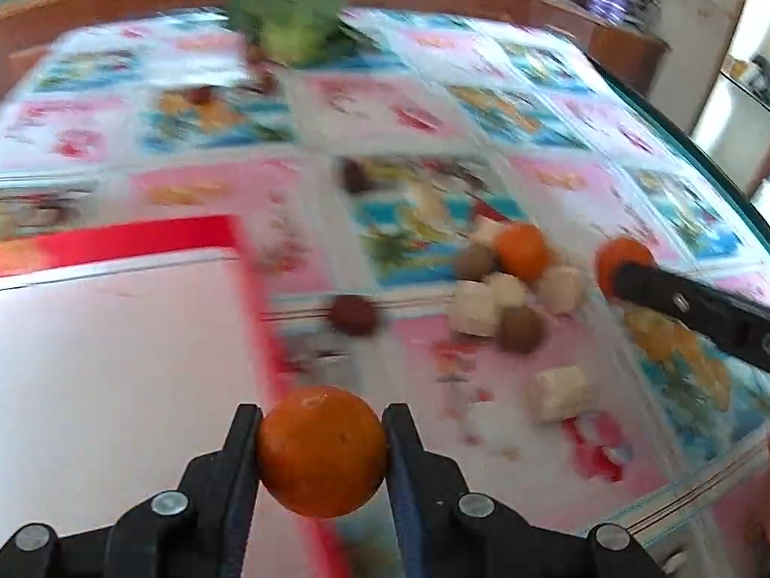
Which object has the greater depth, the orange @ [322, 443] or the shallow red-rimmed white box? The shallow red-rimmed white box
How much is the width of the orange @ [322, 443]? 30 millimetres
